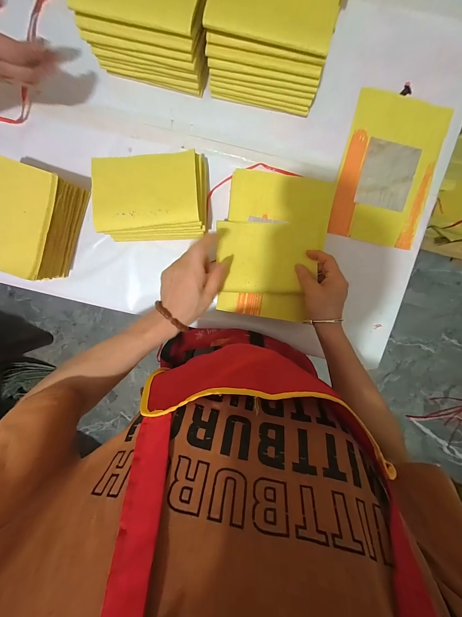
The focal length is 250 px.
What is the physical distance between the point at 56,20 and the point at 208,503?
707 millimetres

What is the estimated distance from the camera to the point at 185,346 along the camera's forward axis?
418 mm

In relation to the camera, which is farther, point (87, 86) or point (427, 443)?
point (427, 443)

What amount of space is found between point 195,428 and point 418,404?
68.74 inches

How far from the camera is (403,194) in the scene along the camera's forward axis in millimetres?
426

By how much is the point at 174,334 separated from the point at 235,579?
235mm

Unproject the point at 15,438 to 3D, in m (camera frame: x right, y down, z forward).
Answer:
(-0.202, 0.121, 0.231)

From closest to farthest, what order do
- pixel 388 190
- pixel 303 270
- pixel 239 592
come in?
1. pixel 239 592
2. pixel 303 270
3. pixel 388 190

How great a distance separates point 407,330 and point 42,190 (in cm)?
167.6

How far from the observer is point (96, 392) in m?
0.312

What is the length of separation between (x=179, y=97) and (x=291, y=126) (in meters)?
0.193

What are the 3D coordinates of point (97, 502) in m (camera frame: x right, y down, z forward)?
(-0.086, 0.124, 0.159)

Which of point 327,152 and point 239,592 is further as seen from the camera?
point 327,152

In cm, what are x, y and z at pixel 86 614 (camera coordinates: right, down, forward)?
(-7.0, 14.8, 12.0)

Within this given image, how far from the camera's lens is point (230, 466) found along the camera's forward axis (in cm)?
17.7

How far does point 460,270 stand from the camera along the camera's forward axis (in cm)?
137.9

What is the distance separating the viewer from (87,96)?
424mm

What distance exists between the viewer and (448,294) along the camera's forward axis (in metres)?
1.356

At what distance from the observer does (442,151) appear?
416mm

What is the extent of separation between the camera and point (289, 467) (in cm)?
18.1

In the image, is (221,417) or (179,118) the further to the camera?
(179,118)

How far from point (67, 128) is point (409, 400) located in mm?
1870

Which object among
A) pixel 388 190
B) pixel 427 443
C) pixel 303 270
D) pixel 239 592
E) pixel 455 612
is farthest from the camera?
pixel 427 443
